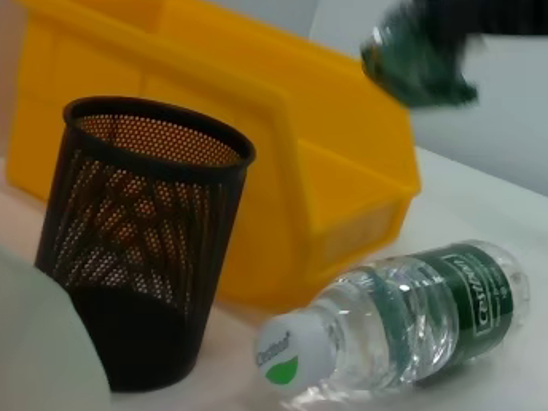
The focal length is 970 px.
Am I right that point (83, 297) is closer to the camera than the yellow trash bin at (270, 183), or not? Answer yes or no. Yes.
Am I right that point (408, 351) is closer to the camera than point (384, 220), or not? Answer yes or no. Yes.
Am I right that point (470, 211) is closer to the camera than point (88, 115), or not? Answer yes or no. No.
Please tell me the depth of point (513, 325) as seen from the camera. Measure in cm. 51.8
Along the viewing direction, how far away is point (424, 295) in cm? 46.1
